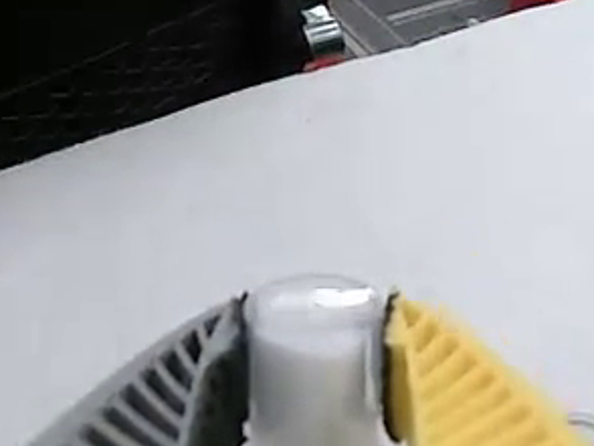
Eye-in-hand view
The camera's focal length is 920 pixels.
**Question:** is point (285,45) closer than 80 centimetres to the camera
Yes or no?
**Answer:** Yes

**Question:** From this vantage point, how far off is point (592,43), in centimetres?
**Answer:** About 40.3 centimetres

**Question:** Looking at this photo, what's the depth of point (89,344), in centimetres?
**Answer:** About 28.4 centimetres

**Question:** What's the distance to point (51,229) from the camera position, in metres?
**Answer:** About 0.317 metres

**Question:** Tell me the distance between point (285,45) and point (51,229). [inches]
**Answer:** About 10.6 inches

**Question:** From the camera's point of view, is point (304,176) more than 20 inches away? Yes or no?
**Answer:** No

